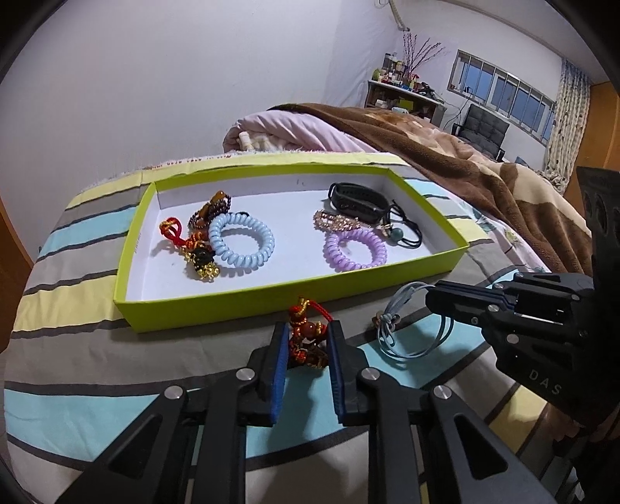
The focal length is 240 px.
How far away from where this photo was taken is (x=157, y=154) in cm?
90.5

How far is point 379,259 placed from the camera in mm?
186

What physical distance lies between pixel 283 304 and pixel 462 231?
0.806 feet

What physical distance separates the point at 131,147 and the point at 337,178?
1074 millimetres

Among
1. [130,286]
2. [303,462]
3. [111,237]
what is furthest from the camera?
[111,237]

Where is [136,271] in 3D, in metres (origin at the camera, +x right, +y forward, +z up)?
(-0.121, 0.139, -0.004)

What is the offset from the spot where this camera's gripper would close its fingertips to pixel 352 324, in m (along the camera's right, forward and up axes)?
(0.031, 0.021, -0.004)

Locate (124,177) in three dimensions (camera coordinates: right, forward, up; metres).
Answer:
(-0.261, 0.251, 0.128)

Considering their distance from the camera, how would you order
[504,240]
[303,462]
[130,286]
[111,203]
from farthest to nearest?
[504,240]
[111,203]
[130,286]
[303,462]

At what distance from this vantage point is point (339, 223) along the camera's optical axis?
21.1cm

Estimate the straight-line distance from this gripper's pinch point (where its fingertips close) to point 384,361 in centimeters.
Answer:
5.6

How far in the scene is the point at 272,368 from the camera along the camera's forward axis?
0.266 feet

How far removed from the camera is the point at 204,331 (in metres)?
0.133

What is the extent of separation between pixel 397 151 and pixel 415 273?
52.2cm

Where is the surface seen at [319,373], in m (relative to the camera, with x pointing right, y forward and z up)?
(0.008, 0.127, -0.061)

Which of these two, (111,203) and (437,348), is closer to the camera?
(437,348)

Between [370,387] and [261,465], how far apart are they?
75mm

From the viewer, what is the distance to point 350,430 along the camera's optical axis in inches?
4.12

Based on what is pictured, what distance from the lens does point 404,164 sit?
0.382m

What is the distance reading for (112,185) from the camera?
0.778 feet

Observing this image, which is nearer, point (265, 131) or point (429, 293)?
point (429, 293)

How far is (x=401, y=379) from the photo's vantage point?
0.418ft

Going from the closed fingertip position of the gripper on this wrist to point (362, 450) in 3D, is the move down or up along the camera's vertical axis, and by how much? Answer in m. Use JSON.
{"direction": "down", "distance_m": 0.064}

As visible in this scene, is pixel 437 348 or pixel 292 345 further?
pixel 437 348

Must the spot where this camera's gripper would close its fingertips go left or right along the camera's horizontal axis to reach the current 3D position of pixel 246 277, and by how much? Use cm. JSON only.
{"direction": "left", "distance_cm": 4.2}

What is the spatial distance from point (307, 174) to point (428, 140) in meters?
0.697

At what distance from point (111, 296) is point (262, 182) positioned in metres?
0.182
